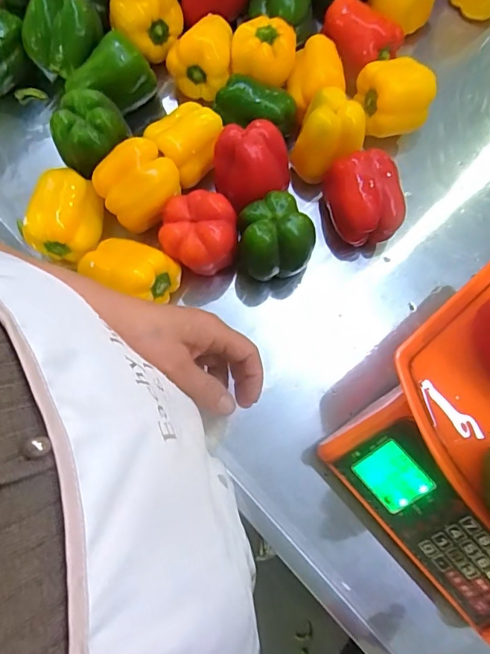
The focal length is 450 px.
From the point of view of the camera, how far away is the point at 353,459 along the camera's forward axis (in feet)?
1.447

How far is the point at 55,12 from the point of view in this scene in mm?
525

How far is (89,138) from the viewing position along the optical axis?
0.490 metres

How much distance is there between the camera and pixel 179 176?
492 millimetres

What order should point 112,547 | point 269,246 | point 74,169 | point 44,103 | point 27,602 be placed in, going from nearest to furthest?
point 27,602 → point 112,547 → point 269,246 → point 74,169 → point 44,103

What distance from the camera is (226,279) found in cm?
53.8

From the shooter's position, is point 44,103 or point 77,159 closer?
point 77,159

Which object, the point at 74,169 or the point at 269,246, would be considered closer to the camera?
the point at 269,246

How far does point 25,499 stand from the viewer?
0.516ft

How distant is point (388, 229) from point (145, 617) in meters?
0.432

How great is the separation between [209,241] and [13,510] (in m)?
0.343

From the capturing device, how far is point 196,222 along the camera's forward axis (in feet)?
1.535

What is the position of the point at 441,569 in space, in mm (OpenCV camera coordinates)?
(185, 228, 424)

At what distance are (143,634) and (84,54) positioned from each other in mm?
601

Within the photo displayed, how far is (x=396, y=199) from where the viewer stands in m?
0.481

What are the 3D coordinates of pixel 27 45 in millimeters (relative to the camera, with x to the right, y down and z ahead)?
(-255, -331, 529)

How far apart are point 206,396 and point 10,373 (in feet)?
0.559

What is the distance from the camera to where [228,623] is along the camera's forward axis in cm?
19.7

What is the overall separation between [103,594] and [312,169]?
1.548 ft

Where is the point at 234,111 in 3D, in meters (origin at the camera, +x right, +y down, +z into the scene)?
(-0.013, -0.254, 0.530)

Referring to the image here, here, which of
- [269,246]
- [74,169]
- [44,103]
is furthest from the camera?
[44,103]

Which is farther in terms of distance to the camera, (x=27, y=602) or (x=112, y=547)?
(x=112, y=547)

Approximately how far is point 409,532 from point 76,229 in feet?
1.490
